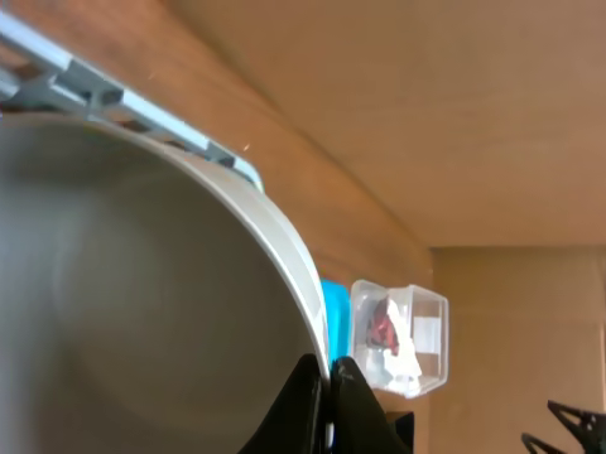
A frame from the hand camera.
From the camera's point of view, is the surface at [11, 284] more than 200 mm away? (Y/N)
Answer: N.
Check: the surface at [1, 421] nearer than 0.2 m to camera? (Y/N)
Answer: Y.
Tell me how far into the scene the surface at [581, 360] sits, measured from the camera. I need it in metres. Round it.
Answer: About 1.02 m.
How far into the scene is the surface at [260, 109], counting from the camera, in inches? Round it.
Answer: About 20 in.
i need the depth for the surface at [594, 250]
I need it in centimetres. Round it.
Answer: About 105 cm.
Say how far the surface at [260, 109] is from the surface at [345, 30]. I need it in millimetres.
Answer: About 155 mm.
